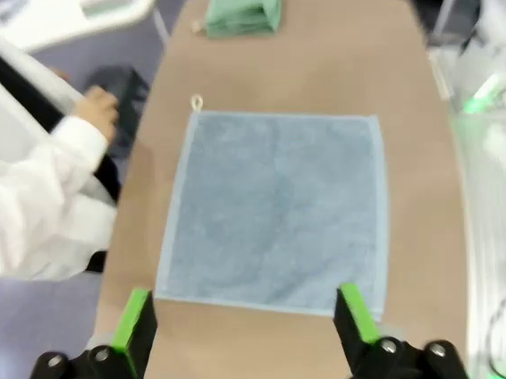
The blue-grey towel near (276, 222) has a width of 34.9 centimeters.
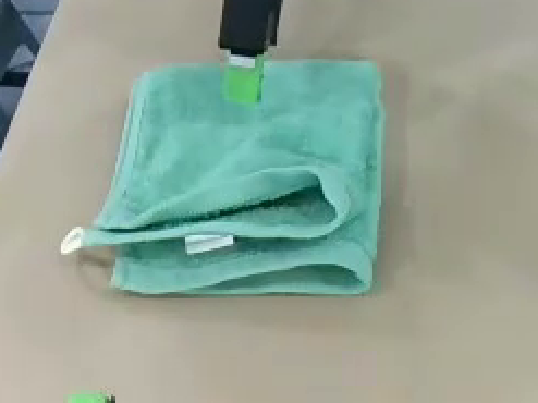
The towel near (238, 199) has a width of 17.9 centimeters.
